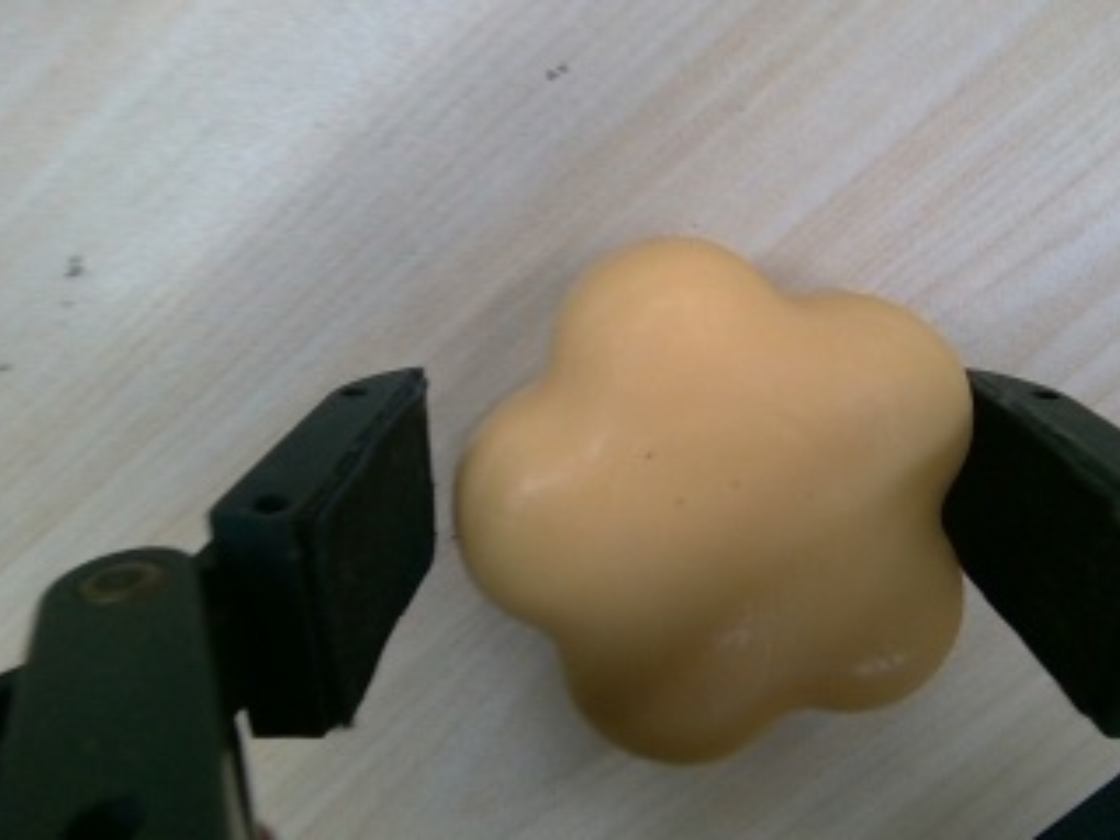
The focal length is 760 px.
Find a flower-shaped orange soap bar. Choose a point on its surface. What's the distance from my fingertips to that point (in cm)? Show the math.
Where the fingertips would meet: pixel (705, 434), depth ≈ 11.2 cm
Flower-shaped orange soap bar: pixel (705, 481), depth ≈ 7.6 cm
Ahead = object depth - fingertip depth = 7.6 - 11.2 = -3.6 cm
Right of the fingertips ≈ -0.3 cm
Down from the fingertips ≈ 0.4 cm
Distance = √(ahead² + right² + down²) = √((-3.6)² + (-0.3)² + 0.4²) = 3.6 cm
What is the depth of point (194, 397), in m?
0.116
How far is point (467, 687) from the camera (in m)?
0.124
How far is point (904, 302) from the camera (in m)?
0.116
